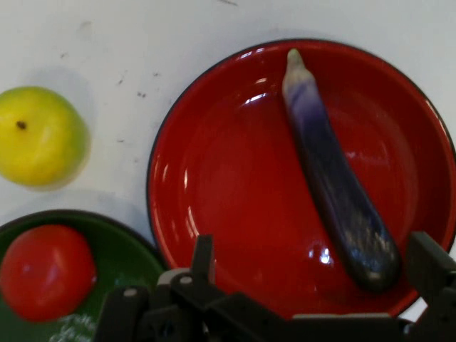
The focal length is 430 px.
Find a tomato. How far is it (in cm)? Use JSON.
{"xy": [45, 270], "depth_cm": 32.0}
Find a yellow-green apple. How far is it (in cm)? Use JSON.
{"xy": [39, 136], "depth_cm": 34.2}
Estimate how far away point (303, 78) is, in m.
0.356
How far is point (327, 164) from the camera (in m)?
0.339
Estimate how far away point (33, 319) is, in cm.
32.8
